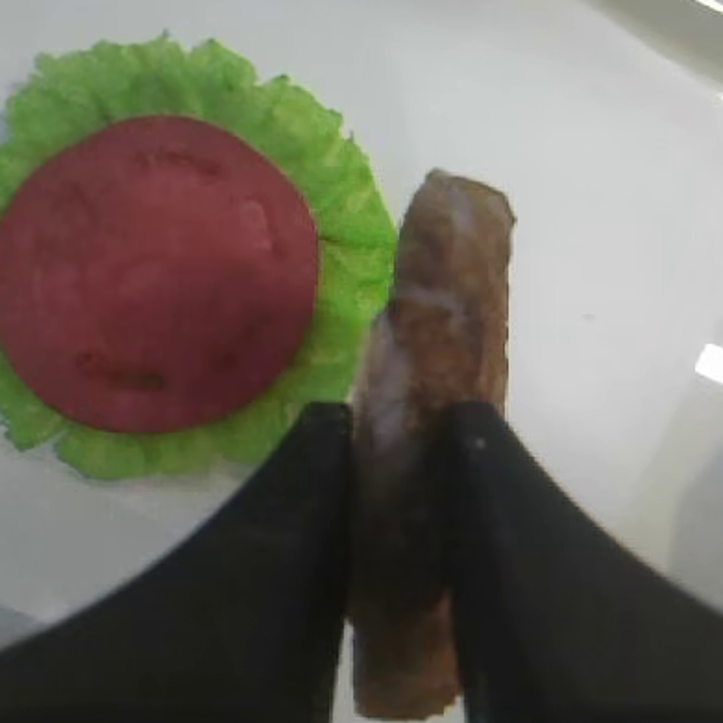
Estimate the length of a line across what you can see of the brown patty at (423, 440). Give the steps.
Physical size ≈ 7.6 cm
Opposite edges: (379, 717), (465, 179)
Size in pixels = √((465 − 379)² + (717 − 179)²) = 545 px
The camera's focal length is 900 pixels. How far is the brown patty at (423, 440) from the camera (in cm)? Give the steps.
Distance = focal length × physical size / size in pixels = 900 × 7.6 / 545 = 12.6 cm
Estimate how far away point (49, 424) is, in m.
0.23
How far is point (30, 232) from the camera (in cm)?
22.6
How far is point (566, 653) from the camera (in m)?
0.06
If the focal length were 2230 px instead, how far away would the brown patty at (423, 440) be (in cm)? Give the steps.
Distance = focal length × physical size / size in pixels = 2230 × 7.6 / 545 = 31.1 cm
